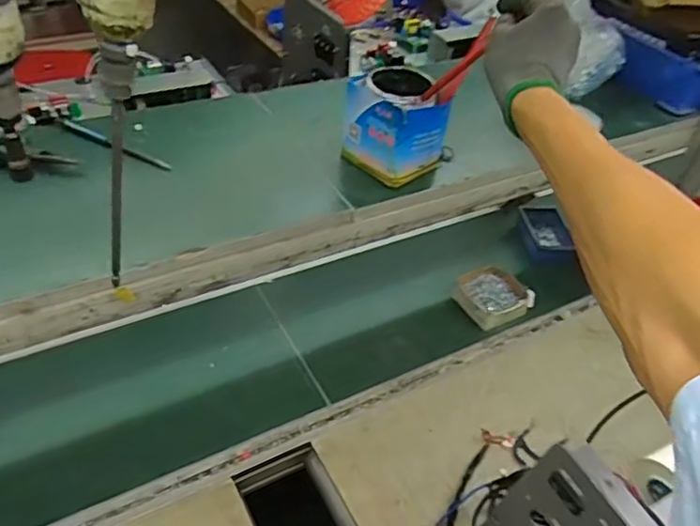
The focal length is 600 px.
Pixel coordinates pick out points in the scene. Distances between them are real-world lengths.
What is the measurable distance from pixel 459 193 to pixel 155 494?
58.1 centimetres

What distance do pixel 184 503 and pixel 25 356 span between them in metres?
0.327

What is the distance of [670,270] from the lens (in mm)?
325

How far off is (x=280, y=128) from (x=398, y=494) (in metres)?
0.536

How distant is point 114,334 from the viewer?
0.970m

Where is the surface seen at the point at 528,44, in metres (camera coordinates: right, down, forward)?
(0.148, -0.180, 0.494)

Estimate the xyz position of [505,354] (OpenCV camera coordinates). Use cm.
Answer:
(27.5, 16.2, 105.7)

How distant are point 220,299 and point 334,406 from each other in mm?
295

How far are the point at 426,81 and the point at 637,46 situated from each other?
430 millimetres

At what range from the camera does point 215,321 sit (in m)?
1.045

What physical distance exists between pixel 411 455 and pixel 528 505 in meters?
0.406

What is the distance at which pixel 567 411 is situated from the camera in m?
0.964

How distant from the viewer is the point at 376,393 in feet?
3.220

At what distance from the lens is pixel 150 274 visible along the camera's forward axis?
0.596 m

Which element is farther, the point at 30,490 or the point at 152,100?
the point at 152,100

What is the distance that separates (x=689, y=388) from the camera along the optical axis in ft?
0.920

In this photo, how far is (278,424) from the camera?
0.917 metres

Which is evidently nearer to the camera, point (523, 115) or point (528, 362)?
point (523, 115)

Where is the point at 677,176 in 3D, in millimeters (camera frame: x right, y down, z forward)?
(577, -153, 1051)

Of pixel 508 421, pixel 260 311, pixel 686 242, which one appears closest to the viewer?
pixel 686 242

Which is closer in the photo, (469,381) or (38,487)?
(38,487)

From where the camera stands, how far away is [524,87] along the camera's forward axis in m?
0.464

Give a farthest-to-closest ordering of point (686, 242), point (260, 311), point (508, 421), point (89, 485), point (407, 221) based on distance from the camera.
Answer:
point (260, 311) > point (508, 421) > point (89, 485) > point (407, 221) > point (686, 242)
